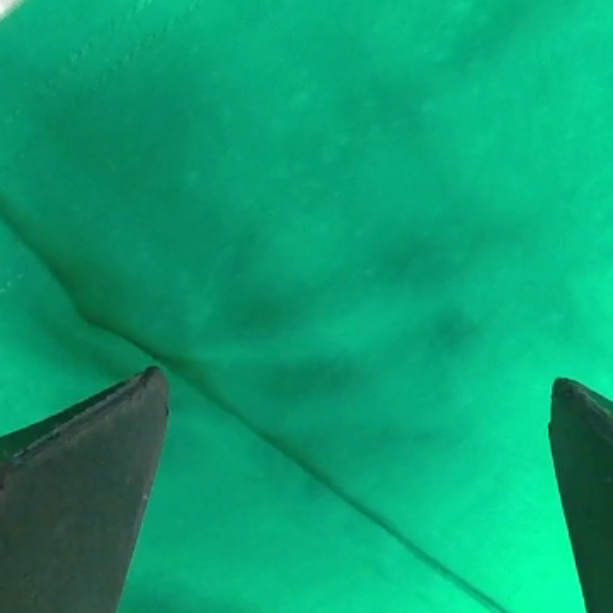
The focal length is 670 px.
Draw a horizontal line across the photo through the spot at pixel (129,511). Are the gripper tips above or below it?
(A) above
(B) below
A
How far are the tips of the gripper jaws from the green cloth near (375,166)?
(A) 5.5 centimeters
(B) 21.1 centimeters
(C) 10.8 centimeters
A
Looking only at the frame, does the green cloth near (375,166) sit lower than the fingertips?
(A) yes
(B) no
B
